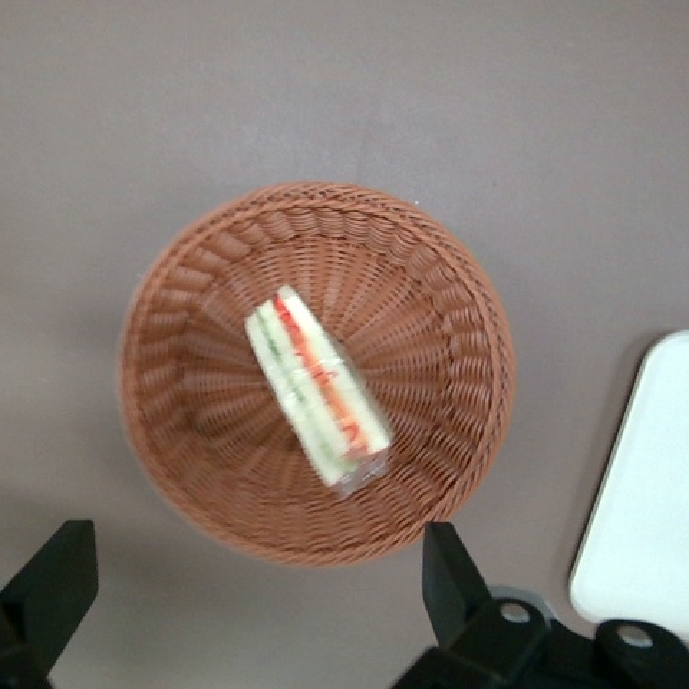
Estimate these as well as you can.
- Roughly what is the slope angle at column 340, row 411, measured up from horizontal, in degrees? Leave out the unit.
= 39
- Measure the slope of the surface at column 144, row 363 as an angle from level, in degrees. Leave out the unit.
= 60
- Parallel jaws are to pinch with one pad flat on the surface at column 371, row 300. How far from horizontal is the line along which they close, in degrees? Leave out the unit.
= 77
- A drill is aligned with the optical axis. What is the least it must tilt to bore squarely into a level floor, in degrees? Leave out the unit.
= 11
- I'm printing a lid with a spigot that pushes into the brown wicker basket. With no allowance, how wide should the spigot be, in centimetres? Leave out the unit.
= 27.5
